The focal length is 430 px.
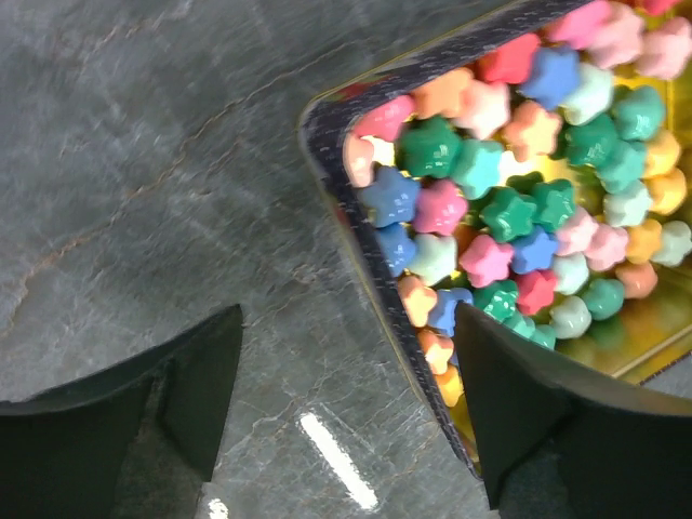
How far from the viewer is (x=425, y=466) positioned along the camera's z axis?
0.252 m

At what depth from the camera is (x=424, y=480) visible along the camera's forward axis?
25.7 cm

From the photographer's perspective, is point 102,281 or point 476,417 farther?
point 102,281

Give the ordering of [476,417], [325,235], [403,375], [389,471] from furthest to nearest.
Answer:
[389,471]
[403,375]
[325,235]
[476,417]

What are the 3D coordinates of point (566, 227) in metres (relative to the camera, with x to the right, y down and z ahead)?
(0.097, -0.015, 0.192)

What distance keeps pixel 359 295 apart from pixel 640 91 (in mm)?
151

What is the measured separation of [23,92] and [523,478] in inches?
6.68

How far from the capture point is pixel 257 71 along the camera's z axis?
0.145 meters

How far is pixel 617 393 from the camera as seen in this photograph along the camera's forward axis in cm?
7.2

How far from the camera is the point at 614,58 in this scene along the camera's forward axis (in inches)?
6.46

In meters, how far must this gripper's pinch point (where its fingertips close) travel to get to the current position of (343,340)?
0.052

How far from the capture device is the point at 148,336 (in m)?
0.168

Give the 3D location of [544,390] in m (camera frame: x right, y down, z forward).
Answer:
(0.035, 0.023, 0.076)

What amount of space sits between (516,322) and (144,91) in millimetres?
182

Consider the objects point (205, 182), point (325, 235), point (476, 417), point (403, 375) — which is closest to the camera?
point (476, 417)

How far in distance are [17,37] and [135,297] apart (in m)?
0.089

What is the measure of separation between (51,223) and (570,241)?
20.9 cm

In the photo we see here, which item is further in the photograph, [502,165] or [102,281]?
[502,165]

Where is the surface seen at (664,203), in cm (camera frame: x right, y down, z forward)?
(15.5, -2.8, 20.7)

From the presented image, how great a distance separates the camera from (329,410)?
21.2cm

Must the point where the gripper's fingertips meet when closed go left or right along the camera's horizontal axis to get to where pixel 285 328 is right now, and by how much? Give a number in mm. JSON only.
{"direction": "left", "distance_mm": 27}

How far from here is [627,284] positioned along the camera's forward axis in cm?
22.6

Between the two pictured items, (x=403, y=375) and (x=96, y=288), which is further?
(x=403, y=375)

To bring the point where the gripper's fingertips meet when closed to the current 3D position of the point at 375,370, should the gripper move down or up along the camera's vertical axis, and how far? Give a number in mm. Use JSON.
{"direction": "down", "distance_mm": 36}

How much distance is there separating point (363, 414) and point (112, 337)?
12.5cm

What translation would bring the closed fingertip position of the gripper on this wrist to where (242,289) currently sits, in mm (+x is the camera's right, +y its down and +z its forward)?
(-43, -7, 24)

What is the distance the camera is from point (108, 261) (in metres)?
0.152
